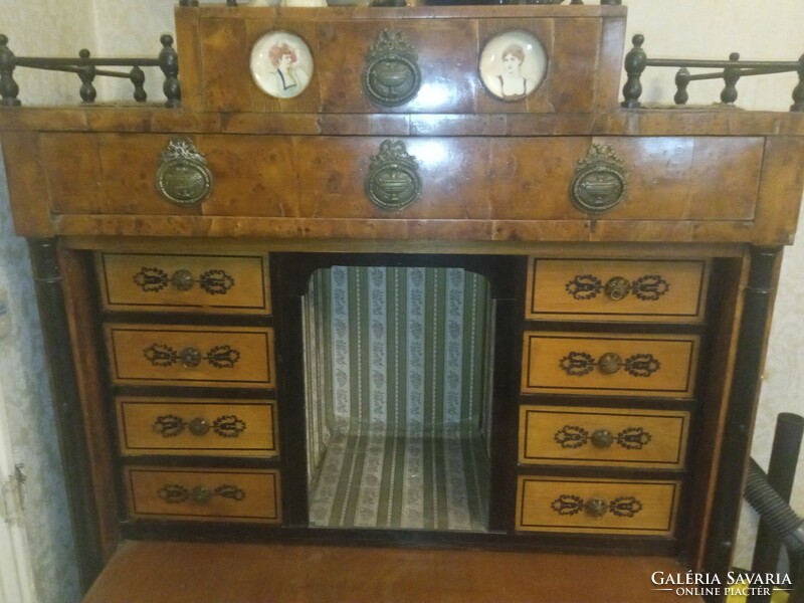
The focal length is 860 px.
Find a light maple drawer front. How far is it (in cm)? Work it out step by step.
Position in the image: (616, 290)
Endpoints: (528, 288), (705, 290)
Size in pixels = √((705 − 528)² + (290 − 288)²) = 177 px
Physical size ≈ 22.5 cm
Distance = focal length × physical size ÷ size in pixels = 860 × 22.5 ÷ 177 = 109.3 cm
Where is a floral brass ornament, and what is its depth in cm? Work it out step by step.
Position in the image: (391, 70)
Endpoints: (391, 30), (391, 106)
Size in pixels = 106 − 30 = 76 px
Physical size ≈ 8.7 cm
Distance = focal length × physical size ÷ size in pixels = 860 × 8.7 ÷ 76 = 98.4 cm
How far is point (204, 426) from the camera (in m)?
1.17
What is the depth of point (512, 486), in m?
1.18
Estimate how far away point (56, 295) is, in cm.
109.8
